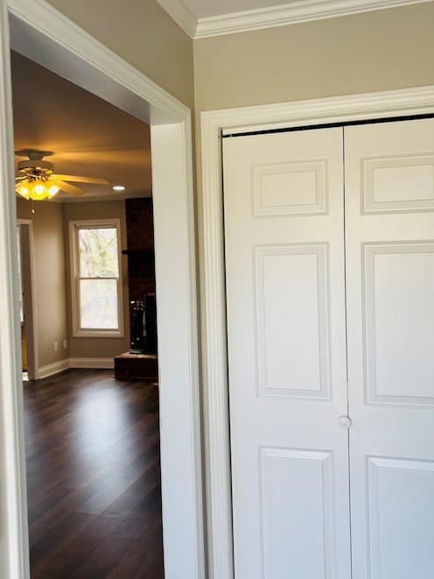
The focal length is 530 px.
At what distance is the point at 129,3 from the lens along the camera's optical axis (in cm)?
157

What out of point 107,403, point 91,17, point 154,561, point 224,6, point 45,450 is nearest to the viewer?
point 91,17

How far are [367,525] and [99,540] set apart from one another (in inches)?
69.6

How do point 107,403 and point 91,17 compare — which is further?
point 107,403

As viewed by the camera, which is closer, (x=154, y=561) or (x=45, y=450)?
(x=154, y=561)

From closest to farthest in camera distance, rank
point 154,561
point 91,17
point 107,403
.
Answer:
point 91,17, point 154,561, point 107,403

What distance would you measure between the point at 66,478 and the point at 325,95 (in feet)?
11.0

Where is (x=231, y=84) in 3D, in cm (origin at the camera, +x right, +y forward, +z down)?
(6, 207, -81)

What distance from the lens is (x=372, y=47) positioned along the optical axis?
6.27 feet

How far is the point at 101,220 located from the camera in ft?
25.8

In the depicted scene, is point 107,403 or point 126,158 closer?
point 126,158

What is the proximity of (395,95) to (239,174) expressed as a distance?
0.63 meters

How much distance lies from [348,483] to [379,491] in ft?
0.38

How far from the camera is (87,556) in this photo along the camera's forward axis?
296 centimetres

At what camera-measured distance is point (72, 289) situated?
7976 mm

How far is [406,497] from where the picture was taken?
1992 mm

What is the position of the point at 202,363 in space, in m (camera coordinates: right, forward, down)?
(-0.06, 2.13, 0.30)

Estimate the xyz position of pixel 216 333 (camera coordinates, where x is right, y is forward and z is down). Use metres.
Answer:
(0.00, 2.11, 0.17)

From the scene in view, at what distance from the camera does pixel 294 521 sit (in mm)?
2113

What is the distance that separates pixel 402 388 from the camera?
77.9 inches

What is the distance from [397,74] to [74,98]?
6.23 feet

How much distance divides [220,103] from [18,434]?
1.51 metres

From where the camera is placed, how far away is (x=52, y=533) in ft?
10.5
